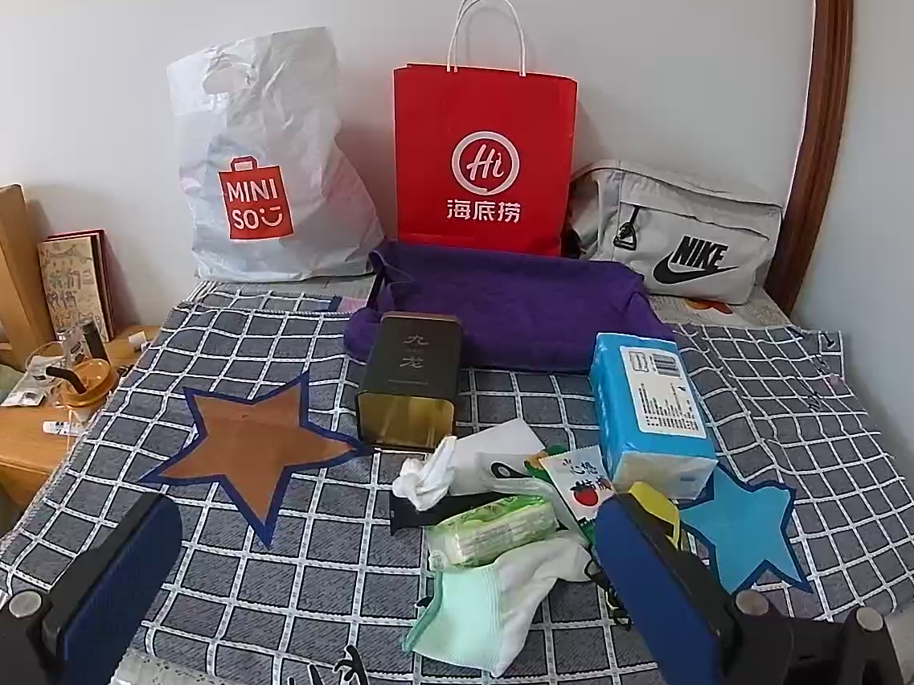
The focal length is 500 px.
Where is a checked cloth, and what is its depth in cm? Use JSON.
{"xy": [269, 571], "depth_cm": 32.1}
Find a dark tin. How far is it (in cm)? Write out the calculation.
Position in the image: (410, 382)
Opposite edges: (364, 377), (457, 386)
Apparent size = sqrt((457 - 364)**2 + (386 - 377)**2) = 93 px
Actual size ~ 7.6 cm
Distance = focal length * actual size / apparent size = 500 * 7.6 / 93 = 40.9 cm
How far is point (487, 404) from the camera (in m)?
0.463
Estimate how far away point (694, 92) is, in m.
0.587
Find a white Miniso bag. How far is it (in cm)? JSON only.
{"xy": [269, 169], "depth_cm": 52.3}
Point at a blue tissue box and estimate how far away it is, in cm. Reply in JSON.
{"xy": [651, 410], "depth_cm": 36.9}
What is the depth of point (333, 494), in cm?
37.6
